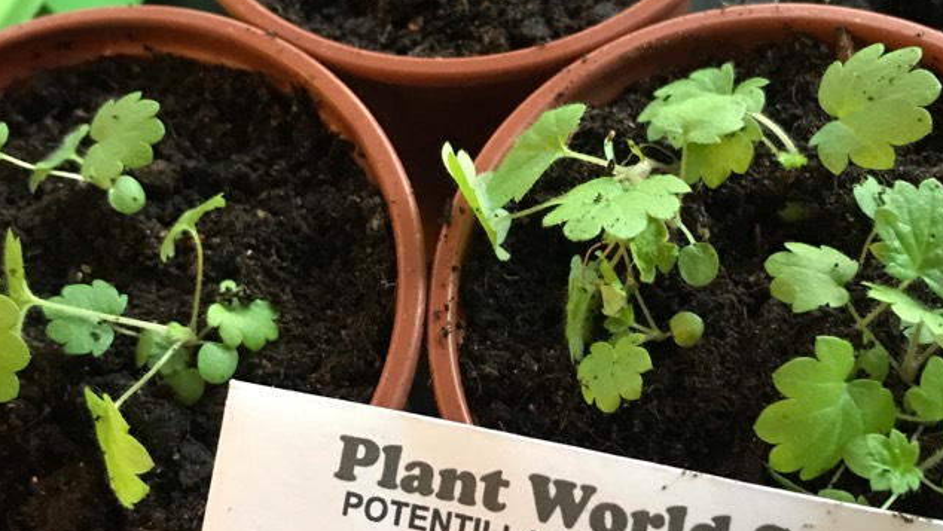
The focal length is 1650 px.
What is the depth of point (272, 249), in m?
0.257
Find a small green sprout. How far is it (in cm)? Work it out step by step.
Position in the image: (661, 189)
Endpoints: (500, 256), (928, 73)
Apparent span = √((928 - 500)² + (256 - 73)²) = 465 px
Real span ≈ 6.4 cm
Distance from the camera = focal length × real span / apparent span = 1650 × 6.4 / 465 = 22.7 cm
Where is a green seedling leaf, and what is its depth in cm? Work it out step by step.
Position in the image: (616, 206)
Endpoints: (542, 222), (687, 192)
Apparent span = √((687 - 542)² + (222 - 192)²) = 148 px
Real span ≈ 2.0 cm
Distance from the camera = focal length × real span / apparent span = 1650 × 2.0 / 148 = 22.3 cm
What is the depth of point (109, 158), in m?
0.245
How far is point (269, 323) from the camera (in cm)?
24.4
